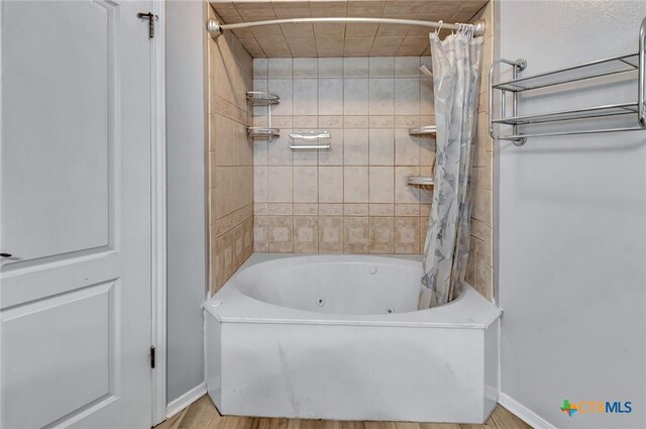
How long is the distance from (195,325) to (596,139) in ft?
6.01

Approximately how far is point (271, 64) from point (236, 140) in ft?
2.51

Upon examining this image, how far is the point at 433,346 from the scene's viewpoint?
5.16ft

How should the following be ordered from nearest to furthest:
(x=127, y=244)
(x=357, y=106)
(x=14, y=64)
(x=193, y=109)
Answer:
(x=14, y=64) → (x=127, y=244) → (x=193, y=109) → (x=357, y=106)

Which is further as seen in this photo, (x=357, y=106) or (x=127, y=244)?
(x=357, y=106)

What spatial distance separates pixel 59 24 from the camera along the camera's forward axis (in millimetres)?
1180

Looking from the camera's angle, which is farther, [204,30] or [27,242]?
[204,30]

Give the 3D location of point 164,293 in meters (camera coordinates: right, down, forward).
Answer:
(-0.69, 0.34, 1.60)

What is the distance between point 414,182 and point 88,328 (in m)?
1.95

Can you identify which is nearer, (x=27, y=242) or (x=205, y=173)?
(x=27, y=242)

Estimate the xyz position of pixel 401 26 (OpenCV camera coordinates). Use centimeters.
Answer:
(45, -108, 210)

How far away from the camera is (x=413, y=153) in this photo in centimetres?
267

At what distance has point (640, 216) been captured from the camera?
117cm

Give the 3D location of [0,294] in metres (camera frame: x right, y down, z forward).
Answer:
(-0.94, 0.23, 1.07)

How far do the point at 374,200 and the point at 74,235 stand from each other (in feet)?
6.30

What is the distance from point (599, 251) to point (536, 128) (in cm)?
56

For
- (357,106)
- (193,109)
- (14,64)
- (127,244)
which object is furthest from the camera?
(357,106)

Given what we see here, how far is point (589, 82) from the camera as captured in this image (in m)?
1.31

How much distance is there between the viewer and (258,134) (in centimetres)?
258

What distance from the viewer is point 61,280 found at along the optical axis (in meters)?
1.23

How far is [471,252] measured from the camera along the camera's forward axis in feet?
6.72

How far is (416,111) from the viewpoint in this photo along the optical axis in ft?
8.70

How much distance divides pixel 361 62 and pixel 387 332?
6.36 feet
